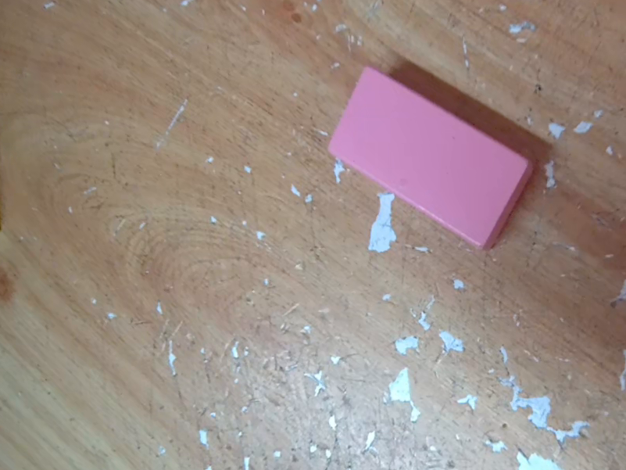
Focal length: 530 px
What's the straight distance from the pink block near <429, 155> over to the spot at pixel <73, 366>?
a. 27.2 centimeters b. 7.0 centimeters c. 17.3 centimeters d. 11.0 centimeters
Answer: c. 17.3 centimeters
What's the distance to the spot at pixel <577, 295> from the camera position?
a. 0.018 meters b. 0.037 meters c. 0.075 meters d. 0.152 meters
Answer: d. 0.152 meters
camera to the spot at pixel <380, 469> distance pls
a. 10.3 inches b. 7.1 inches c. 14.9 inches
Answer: b. 7.1 inches
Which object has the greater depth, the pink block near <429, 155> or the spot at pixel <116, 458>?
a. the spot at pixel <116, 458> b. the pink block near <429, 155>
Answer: a. the spot at pixel <116, 458>
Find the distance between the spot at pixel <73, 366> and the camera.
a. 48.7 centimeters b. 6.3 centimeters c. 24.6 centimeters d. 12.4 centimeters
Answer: c. 24.6 centimeters
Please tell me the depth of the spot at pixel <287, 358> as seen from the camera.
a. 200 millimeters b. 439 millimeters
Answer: a. 200 millimeters
